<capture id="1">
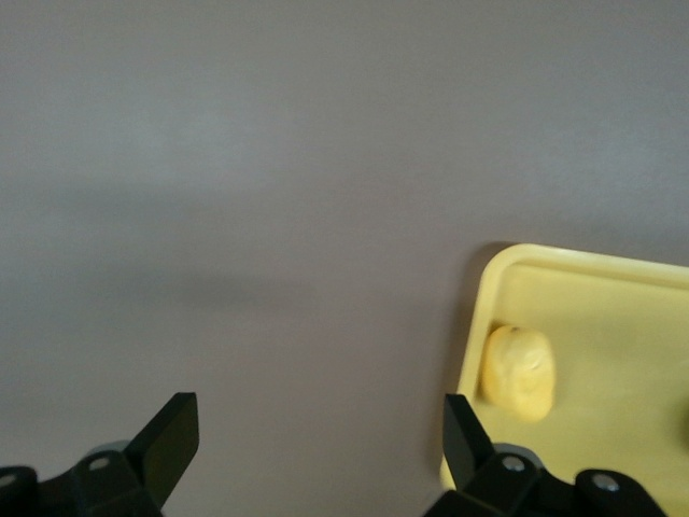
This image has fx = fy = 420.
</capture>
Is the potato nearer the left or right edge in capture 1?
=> Right
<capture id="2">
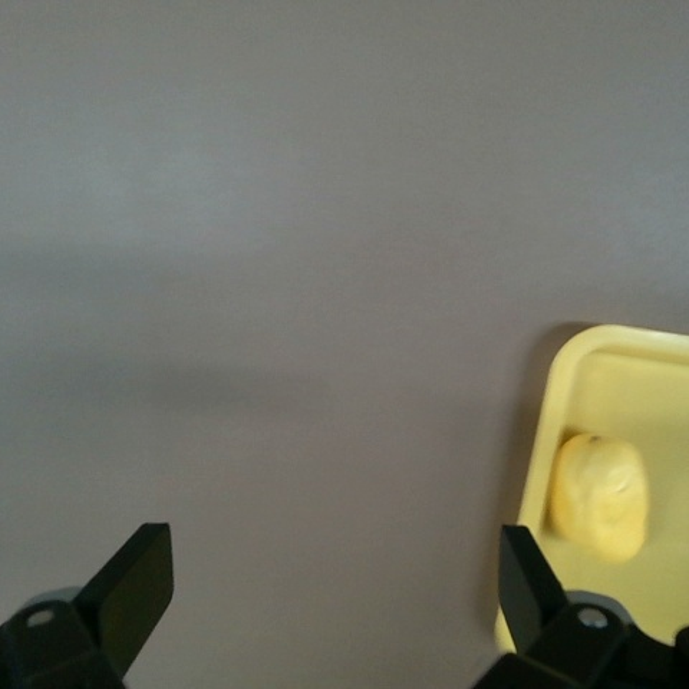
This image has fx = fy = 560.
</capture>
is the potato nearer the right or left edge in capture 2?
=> Right
